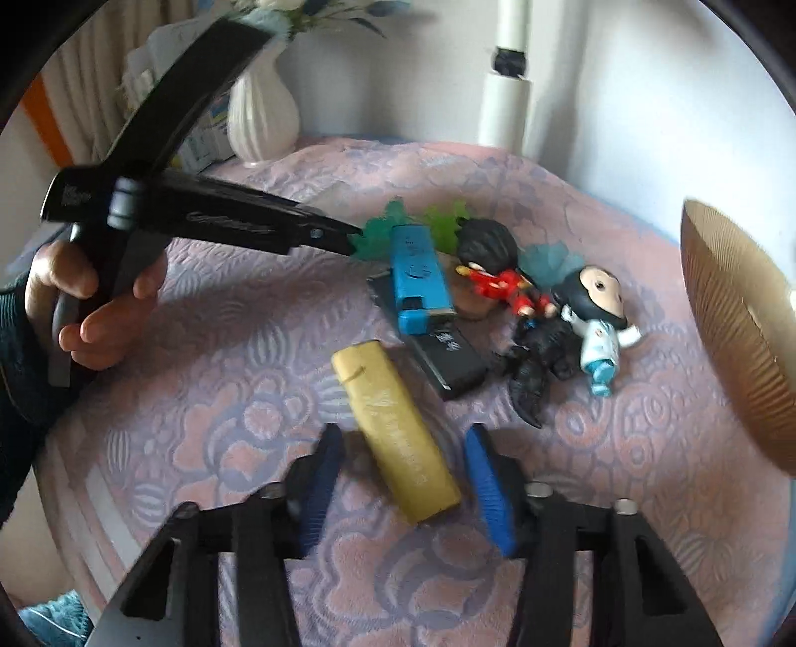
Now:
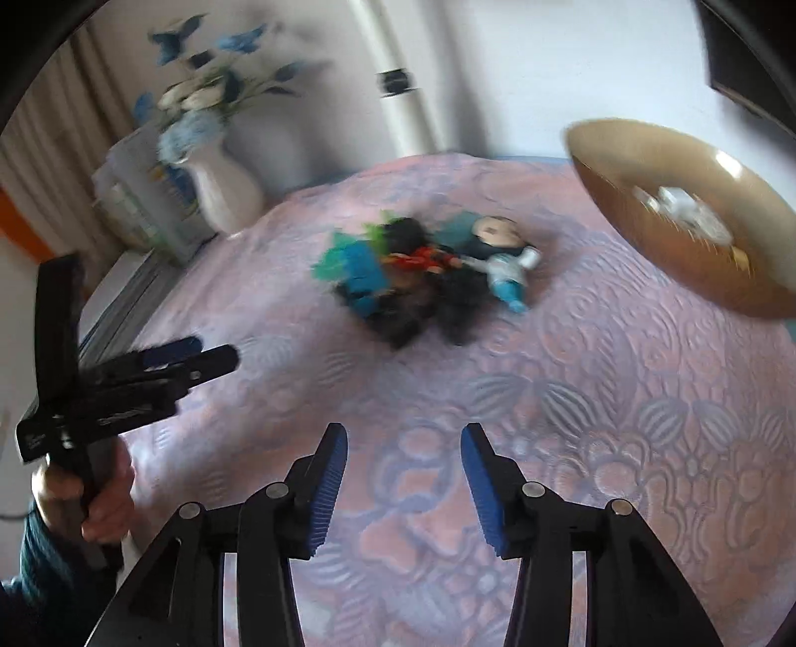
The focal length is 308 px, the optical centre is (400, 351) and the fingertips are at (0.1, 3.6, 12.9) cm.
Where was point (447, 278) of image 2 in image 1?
[535, 326]
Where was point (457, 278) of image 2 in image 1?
[548, 332]
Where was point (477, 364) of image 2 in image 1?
[547, 453]
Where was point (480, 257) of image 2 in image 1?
[580, 315]
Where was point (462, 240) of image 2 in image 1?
[553, 279]
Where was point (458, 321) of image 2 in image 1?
[542, 391]
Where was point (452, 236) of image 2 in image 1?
[539, 268]
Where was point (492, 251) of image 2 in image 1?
[596, 313]
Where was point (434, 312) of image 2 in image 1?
[514, 368]
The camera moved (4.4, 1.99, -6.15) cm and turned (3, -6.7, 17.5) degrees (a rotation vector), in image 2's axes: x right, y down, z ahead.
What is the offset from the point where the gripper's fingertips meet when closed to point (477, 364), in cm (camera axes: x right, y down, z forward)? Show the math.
Same point in image 1: (547, 453)
Lens distortion: too large to triangulate
Estimated depth ~ 16.7 cm
Right of the camera = (x - centre x) * depth / focal length = (477 - 400) * 16.7 / 308 = 4.2 cm
Down from the camera = (y - centre y) * depth / focal length = (364 - 351) * 16.7 / 308 = 0.7 cm
From the fingertips = (right, down, depth) - fingertips = (4.2, 0.7, 16.7) - (0.1, 3.6, 12.9) = (4.1, -2.9, 3.8) cm
Would the fingertips close on that exact spot? no
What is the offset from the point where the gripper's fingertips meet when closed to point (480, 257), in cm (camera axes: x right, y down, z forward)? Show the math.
Same point in image 1: (580, 315)
Lens distortion: too large to triangulate
Estimated depth ~ 18.5 cm
Right of the camera ~ 5.1 cm
Down from the camera ~ -6.0 cm
From the fingertips = (right, down, depth) - fingertips = (5.1, -6.0, 18.5) - (0.1, 3.6, 12.9) = (5.0, -9.6, 5.6) cm
Would the fingertips close on that exact spot? no
